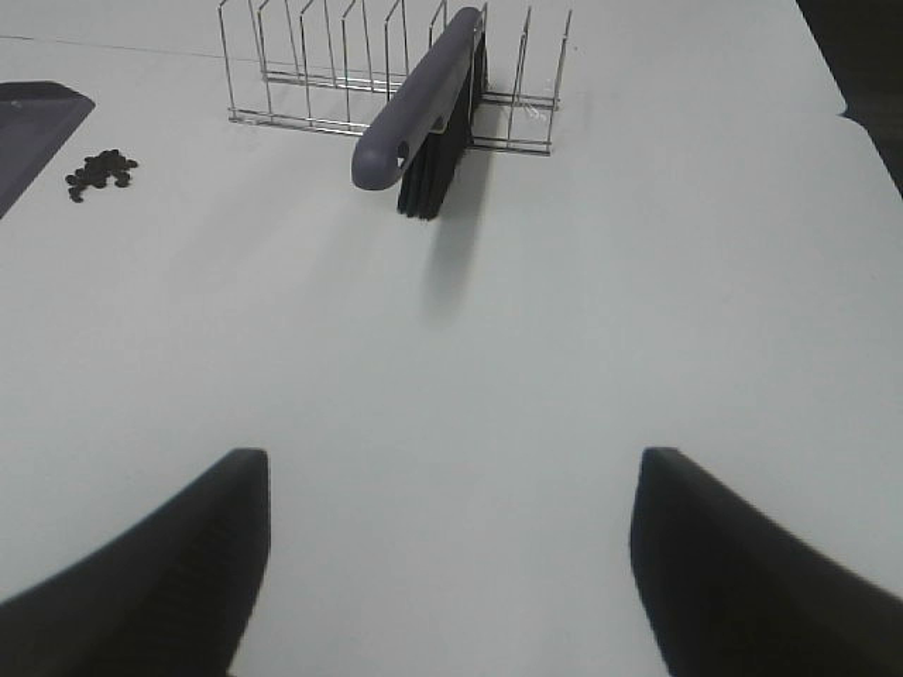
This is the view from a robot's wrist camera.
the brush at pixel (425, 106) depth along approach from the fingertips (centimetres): 37.7
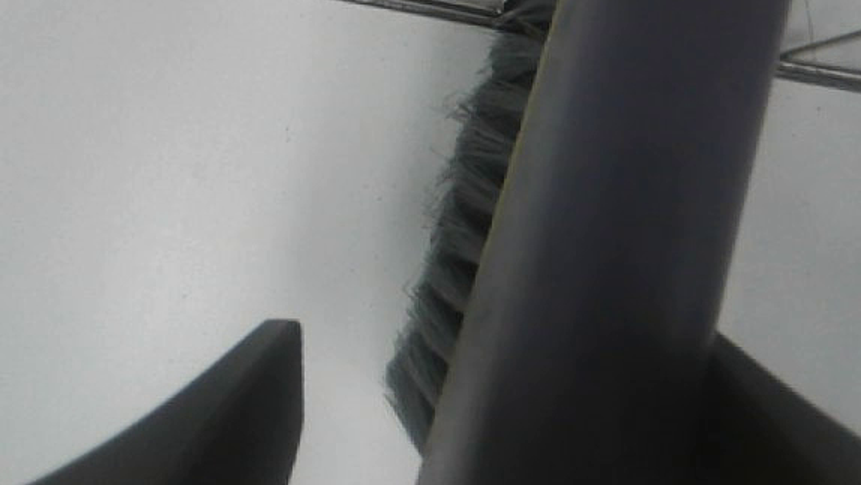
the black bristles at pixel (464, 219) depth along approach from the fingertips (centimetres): 7.8
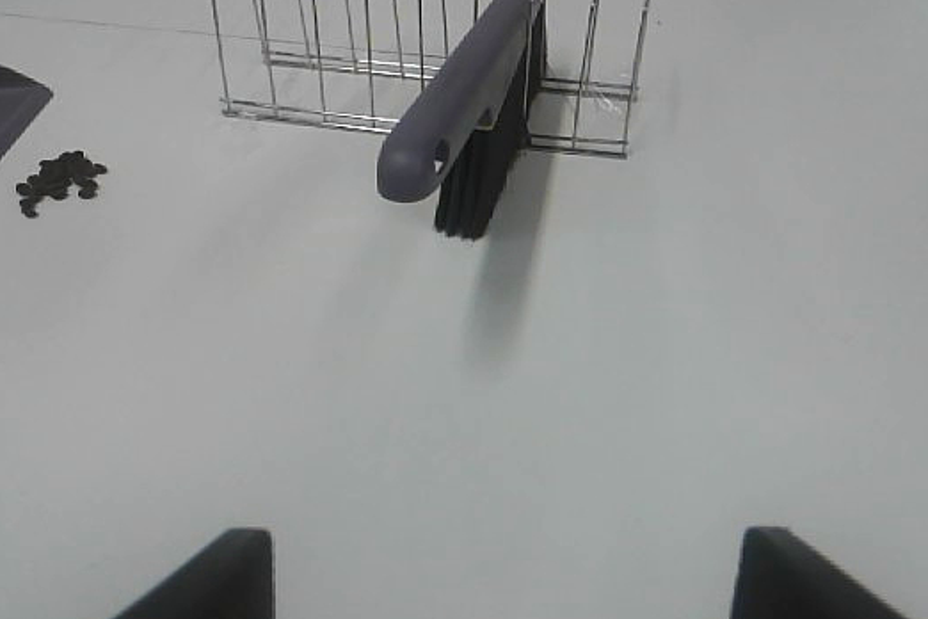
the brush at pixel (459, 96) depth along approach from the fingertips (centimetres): 36.2
